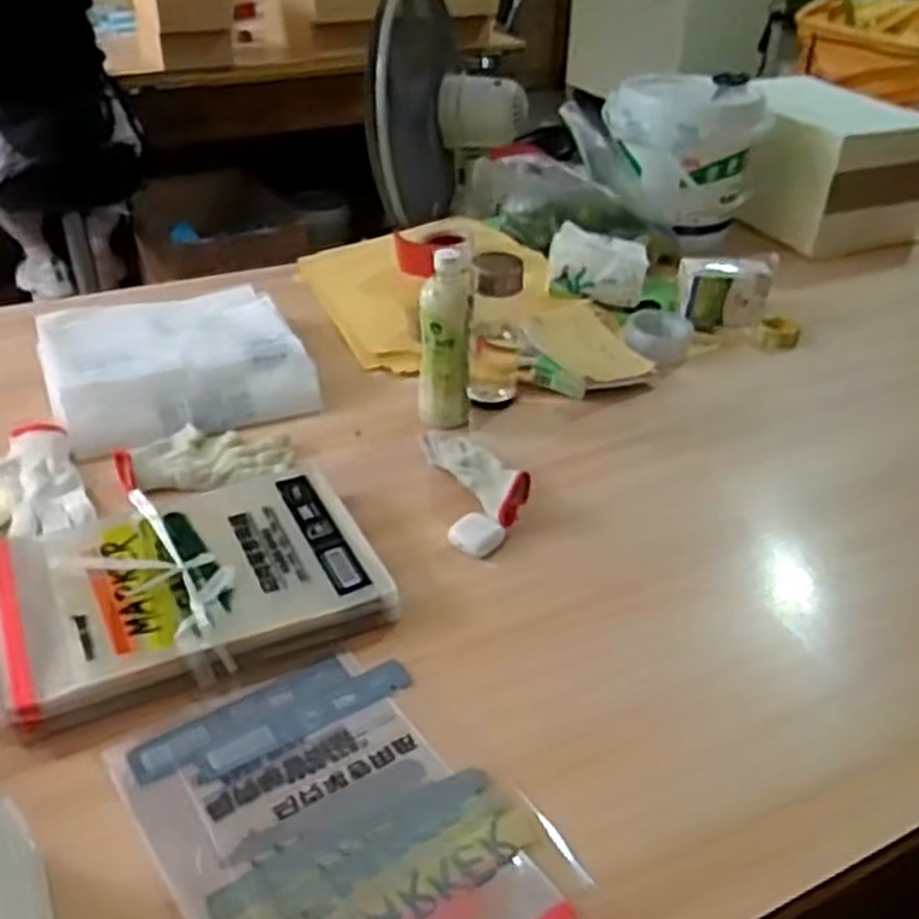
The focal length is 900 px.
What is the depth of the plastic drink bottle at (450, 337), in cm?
106.7
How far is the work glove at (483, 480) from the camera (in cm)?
101.3
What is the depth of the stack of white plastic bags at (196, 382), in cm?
116.1
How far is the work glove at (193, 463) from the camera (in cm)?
101.7
